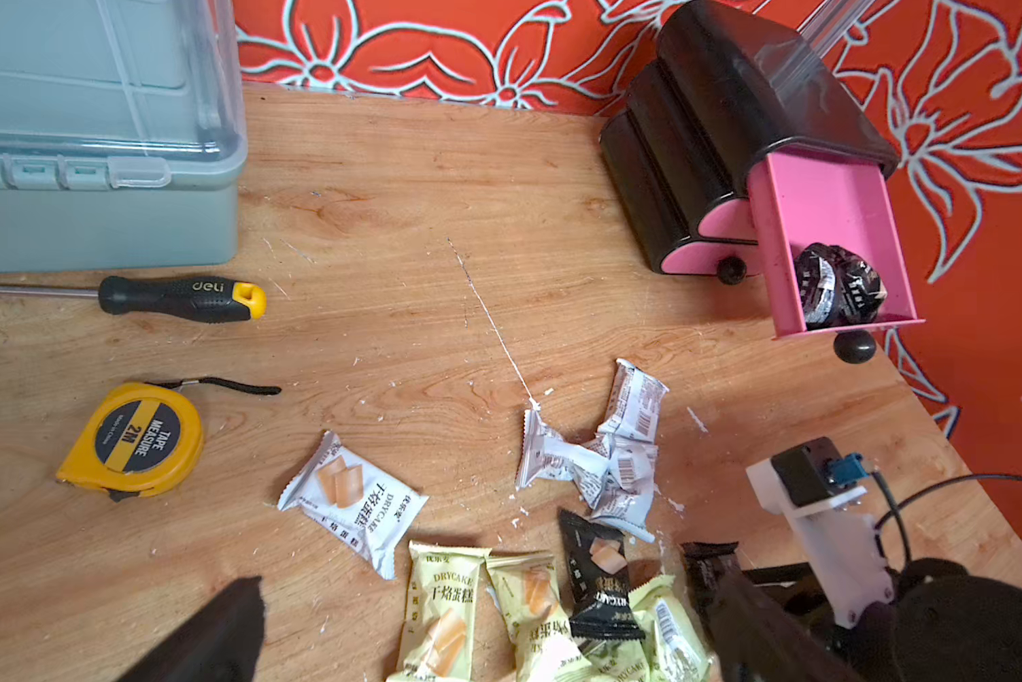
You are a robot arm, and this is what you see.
Work out how far the yellow tape measure at [133, 455] is from the white packet at [369, 514]. Use m.
Answer:
0.137
Need the closer of the screwdriver at [206, 299] and the black packet at [840, 288] to the camera.
Answer:
screwdriver
the yellow tape measure at [133, 455] how wide
Use m.
Answer:
0.061
How much distance separates the camera from the yellow tape measure at [133, 455], in m?
Answer:
0.260
What depth does the camera see the white packet at [369, 514] at, in m?
Answer:
0.288
